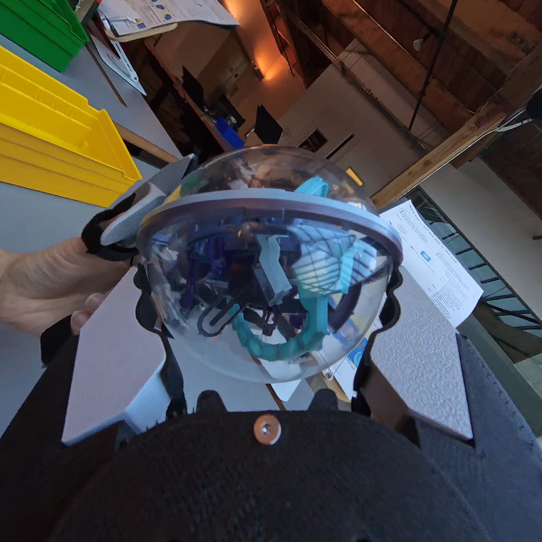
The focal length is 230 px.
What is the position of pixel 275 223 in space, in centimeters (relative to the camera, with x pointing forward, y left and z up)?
(9.2, -0.2, 1.9)

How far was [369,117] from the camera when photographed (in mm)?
4262

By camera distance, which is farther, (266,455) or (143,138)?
(143,138)

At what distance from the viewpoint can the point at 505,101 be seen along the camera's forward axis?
2.08 meters

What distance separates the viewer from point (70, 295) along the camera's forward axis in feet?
0.58

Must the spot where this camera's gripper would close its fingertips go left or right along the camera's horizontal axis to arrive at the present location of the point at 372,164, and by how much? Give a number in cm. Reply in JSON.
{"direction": "right", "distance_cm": 191.7}

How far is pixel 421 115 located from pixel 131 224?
5304mm

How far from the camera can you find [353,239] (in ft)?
0.32

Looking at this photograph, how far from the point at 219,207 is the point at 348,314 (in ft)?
0.26

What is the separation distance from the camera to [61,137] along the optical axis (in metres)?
0.47

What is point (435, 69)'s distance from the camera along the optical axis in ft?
10.62

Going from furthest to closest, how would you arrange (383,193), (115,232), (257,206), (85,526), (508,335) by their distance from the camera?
(508,335) → (383,193) → (115,232) → (257,206) → (85,526)

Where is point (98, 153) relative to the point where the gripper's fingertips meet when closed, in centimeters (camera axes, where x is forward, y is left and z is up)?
(32.5, 36.1, 23.4)

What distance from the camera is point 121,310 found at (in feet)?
0.29

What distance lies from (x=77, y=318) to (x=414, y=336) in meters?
0.19

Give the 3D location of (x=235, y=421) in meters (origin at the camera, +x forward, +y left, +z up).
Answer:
(0.052, 0.008, -0.034)

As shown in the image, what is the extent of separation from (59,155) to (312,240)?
1.428 ft

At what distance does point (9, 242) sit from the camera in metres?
0.29

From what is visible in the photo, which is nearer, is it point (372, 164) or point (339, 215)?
point (339, 215)

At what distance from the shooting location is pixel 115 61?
0.88 meters

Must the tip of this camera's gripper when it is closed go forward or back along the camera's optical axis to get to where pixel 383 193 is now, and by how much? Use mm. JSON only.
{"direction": "forward", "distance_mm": 2388}

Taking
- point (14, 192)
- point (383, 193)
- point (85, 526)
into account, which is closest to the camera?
point (85, 526)

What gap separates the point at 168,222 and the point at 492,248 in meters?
4.46

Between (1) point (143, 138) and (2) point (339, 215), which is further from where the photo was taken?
(1) point (143, 138)

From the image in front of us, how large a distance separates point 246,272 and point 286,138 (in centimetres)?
560.2

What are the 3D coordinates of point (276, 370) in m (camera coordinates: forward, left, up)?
(0.124, -0.003, -0.054)

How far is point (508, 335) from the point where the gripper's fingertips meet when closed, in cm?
574.9
